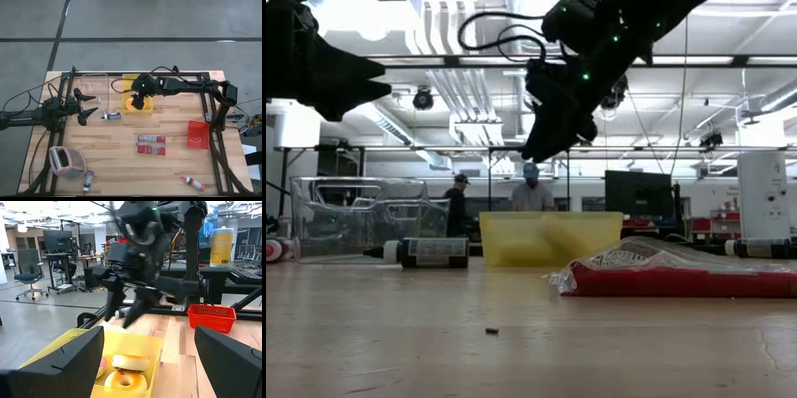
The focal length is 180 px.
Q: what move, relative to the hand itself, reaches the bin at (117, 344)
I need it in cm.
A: Left: 5.9 centimeters, down: 21.4 centimeters and forward: 30.7 centimeters.
